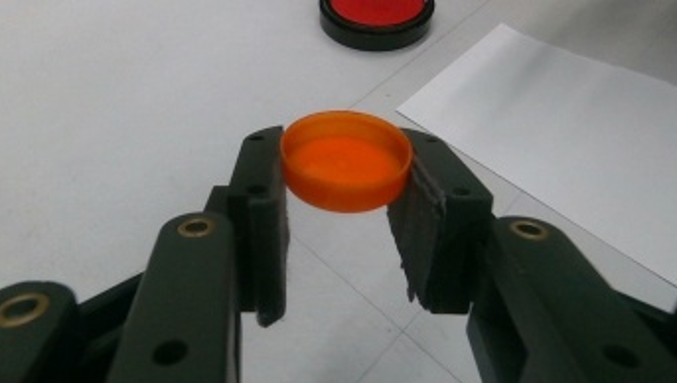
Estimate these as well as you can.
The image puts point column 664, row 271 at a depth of 17.7 centimeters.
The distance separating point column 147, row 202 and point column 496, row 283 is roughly 15.9 centimeters.
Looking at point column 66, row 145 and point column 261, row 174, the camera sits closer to point column 261, row 174.
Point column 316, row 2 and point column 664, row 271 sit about 23.5 centimeters from each other.
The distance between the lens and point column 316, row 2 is 28.1 centimeters.
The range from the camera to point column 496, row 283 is 7.9 centimeters.
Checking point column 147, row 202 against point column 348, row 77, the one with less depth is point column 147, row 202.
